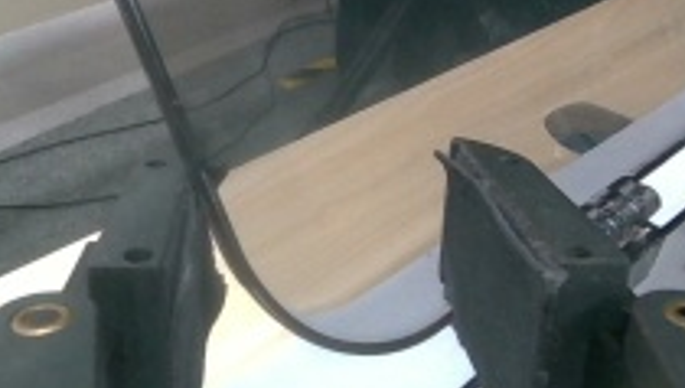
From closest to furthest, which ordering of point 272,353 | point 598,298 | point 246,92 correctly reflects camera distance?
1. point 598,298
2. point 246,92
3. point 272,353

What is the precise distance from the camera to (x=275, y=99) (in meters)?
0.101

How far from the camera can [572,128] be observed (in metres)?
0.156

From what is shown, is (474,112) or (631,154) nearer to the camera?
(474,112)

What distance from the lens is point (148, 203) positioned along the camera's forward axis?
8.6 cm

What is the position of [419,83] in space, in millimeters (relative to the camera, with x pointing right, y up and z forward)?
(13, 20, 126)

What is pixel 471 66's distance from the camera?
0.449 ft

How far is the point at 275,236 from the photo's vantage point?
0.323ft

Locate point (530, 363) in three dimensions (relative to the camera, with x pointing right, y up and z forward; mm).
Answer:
(19, -17, 77)

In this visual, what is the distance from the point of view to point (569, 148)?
0.153 meters

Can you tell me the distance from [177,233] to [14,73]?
168.5cm

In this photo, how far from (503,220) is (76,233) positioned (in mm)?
1226

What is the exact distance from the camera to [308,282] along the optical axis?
0.339 ft

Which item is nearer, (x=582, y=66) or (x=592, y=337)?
(x=592, y=337)

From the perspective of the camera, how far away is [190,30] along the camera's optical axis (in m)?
0.091

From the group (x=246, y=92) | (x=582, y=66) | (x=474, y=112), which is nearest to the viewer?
(x=246, y=92)

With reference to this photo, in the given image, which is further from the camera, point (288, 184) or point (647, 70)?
point (647, 70)

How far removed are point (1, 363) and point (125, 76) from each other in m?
1.646

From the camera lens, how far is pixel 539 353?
0.076 meters

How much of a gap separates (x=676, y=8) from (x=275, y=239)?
130 mm

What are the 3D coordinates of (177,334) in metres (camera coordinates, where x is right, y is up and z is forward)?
(-0.018, -0.015, 0.078)
